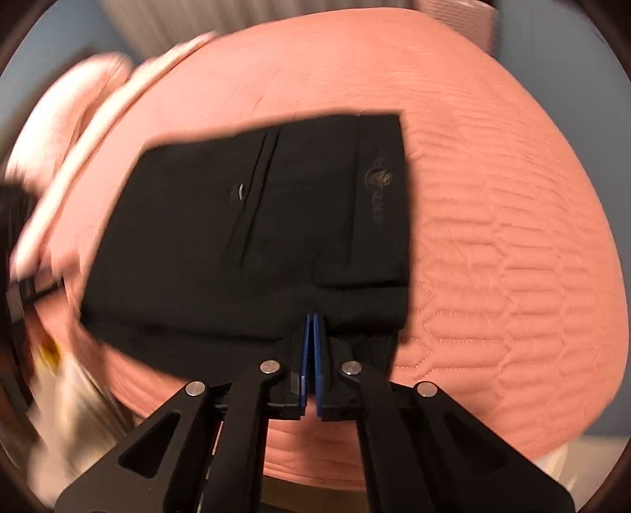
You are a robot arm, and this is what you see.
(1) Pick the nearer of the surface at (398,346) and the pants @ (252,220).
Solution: The surface at (398,346)
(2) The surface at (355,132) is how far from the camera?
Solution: 0.160 metres
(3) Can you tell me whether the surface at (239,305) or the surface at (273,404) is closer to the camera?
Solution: The surface at (273,404)
